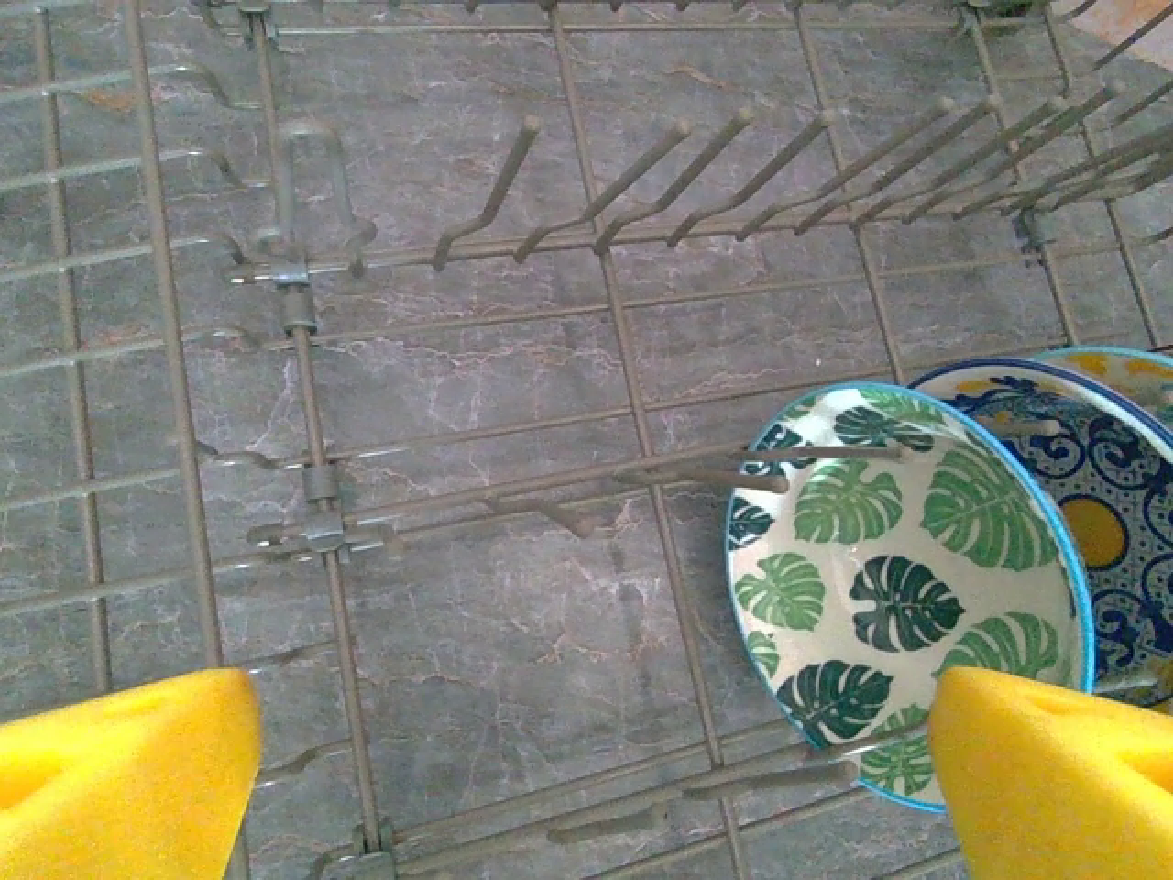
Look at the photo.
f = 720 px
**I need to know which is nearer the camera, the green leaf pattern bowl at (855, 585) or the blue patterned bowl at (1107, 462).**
The blue patterned bowl.

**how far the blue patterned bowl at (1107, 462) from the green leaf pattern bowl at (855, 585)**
8.9 centimetres.

